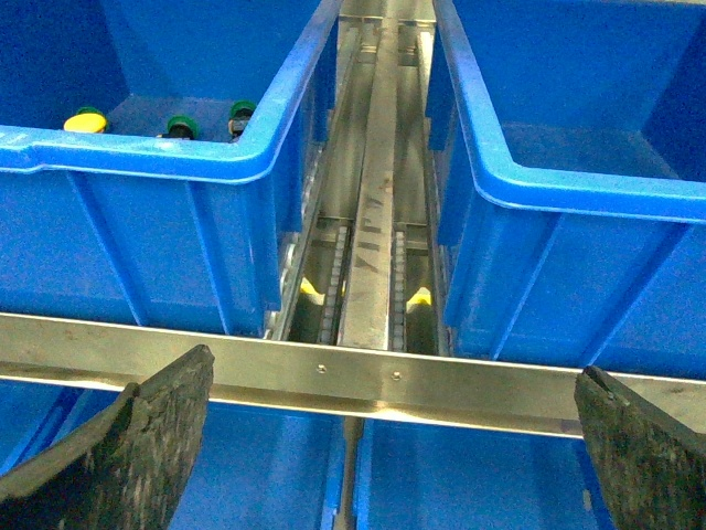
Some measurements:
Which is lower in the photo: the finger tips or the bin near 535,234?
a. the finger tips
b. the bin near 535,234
a
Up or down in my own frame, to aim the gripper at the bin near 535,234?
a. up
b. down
b
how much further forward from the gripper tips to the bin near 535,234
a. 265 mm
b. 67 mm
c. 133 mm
c
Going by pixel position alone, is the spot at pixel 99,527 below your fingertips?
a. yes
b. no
a
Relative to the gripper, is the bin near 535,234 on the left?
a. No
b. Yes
a
